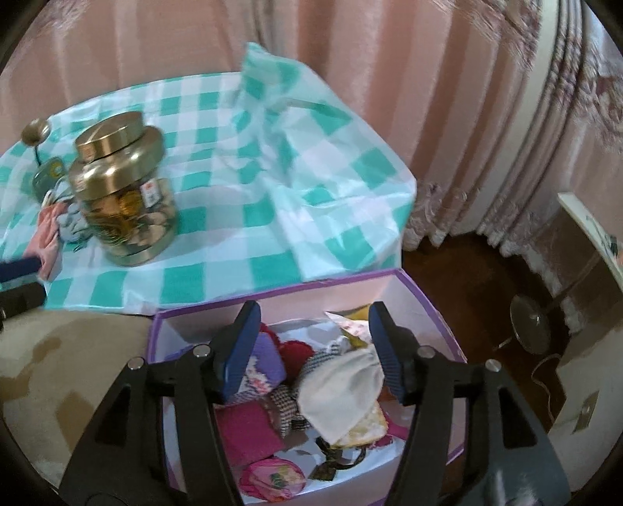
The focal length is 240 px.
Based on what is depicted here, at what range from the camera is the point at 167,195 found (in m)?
0.258

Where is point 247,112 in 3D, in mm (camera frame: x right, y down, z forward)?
(-163, -315, 502)

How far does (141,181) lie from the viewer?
199 millimetres

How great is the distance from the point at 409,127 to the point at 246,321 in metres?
0.711

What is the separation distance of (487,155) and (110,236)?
1.157m

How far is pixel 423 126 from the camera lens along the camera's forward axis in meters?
0.618

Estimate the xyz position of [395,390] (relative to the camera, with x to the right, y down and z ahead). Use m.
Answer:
(0.029, 0.054, 0.072)

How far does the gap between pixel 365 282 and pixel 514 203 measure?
1.349m

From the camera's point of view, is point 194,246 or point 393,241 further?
point 393,241

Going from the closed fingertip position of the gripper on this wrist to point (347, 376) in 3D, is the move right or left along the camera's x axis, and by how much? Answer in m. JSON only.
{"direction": "right", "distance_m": 0.034}

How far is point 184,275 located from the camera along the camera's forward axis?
0.253 m

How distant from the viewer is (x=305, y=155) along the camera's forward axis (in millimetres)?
359

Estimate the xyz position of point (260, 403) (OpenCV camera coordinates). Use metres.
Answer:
(-0.060, 0.175, 0.213)

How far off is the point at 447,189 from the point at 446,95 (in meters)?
0.382

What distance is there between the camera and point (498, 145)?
760mm

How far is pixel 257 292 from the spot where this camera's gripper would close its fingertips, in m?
0.132

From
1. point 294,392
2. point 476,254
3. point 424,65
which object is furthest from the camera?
point 476,254

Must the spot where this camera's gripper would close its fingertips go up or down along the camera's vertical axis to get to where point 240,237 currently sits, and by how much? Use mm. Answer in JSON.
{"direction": "up", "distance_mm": 44}

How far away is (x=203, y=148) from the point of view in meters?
0.488

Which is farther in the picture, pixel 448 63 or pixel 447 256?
pixel 447 256

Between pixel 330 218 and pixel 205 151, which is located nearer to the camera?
pixel 330 218

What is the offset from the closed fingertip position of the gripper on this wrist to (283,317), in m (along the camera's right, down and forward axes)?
(-0.042, 0.060, 0.166)

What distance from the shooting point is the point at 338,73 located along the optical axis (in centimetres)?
43.1

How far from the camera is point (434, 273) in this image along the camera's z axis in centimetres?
113.5

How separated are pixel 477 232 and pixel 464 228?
0.218m

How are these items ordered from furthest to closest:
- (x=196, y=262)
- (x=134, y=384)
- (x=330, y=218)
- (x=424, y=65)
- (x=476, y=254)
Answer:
(x=476, y=254), (x=424, y=65), (x=330, y=218), (x=196, y=262), (x=134, y=384)

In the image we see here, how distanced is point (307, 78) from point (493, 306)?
139.3cm
